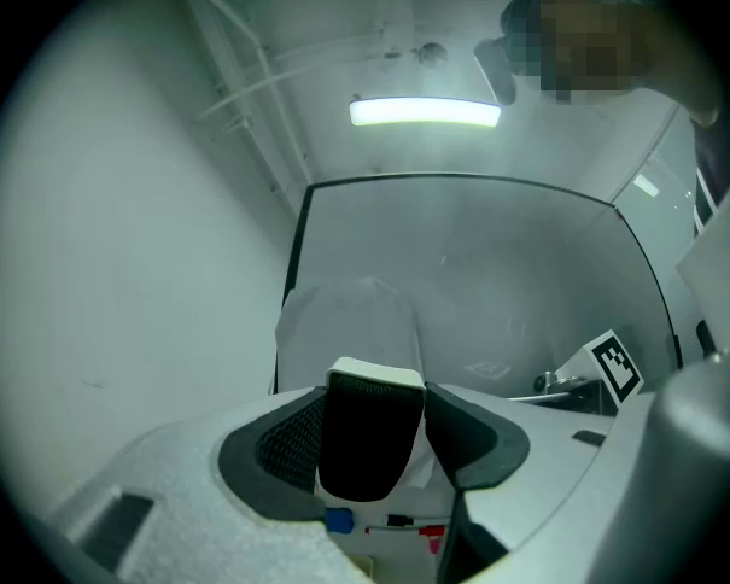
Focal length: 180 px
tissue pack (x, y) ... not in view
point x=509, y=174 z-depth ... 1.94 m
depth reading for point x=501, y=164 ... 1.84 m
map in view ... no
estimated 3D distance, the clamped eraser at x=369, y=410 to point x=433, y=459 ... 0.19 m
